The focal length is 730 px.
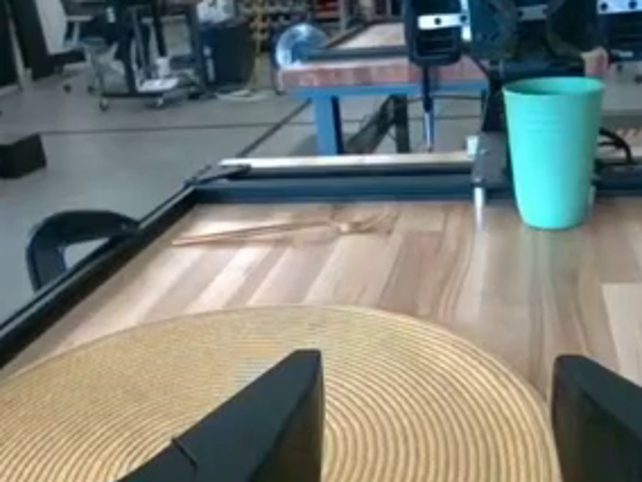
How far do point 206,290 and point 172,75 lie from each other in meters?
4.846

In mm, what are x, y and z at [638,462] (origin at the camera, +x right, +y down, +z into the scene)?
(35, 24, 76)

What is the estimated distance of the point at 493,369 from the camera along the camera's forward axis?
432 mm

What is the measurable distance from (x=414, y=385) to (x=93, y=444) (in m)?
0.183

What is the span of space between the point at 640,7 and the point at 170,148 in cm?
408.6

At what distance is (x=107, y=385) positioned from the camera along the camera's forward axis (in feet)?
1.536

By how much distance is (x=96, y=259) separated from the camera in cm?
65.4

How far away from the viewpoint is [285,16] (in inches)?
200.34

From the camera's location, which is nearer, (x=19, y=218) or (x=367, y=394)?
(x=367, y=394)

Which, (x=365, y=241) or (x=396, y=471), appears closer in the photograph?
(x=396, y=471)

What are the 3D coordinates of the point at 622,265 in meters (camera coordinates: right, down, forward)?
(0.237, 0.019, 0.555)

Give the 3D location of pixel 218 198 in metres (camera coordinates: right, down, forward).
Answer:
(-0.110, -0.046, 0.817)

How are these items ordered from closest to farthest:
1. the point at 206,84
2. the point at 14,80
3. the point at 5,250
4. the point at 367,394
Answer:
the point at 367,394 < the point at 5,250 < the point at 14,80 < the point at 206,84

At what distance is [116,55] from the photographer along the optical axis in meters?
5.072

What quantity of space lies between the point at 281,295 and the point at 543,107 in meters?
0.270

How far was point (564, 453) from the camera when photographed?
0.321 ft

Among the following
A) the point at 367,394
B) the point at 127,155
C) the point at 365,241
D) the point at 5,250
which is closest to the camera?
the point at 367,394

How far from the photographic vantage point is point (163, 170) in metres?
4.015

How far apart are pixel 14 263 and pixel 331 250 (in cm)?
272.8

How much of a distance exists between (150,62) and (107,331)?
4.875 metres

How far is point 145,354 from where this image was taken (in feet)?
1.657

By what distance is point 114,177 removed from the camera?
4.020 meters

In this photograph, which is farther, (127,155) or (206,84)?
(206,84)
